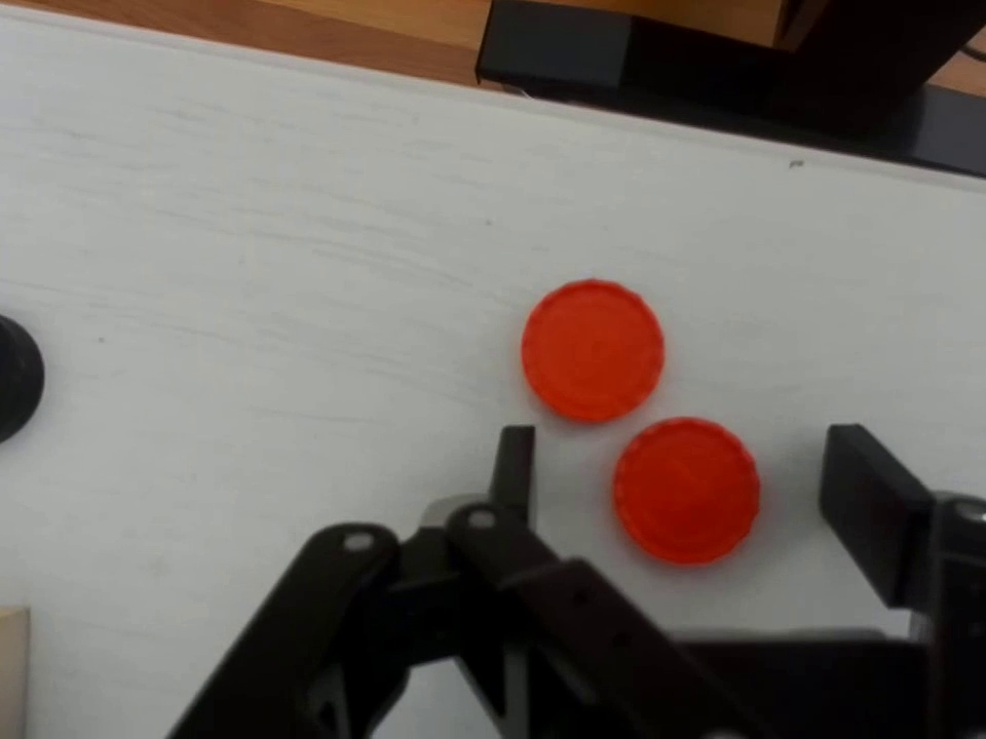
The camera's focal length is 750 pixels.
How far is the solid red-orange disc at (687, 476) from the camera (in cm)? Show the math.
True size ≈ 3.1 cm
Edge pixels: (687, 418), (687, 564)
Apparent size = 564 - 418 = 146 px
Distance from the camera = focal length * true size / apparent size = 750 * 3.1 / 146 = 15.9 cm
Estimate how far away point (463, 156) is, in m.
0.17
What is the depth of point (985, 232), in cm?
17.3
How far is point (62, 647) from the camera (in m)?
0.16
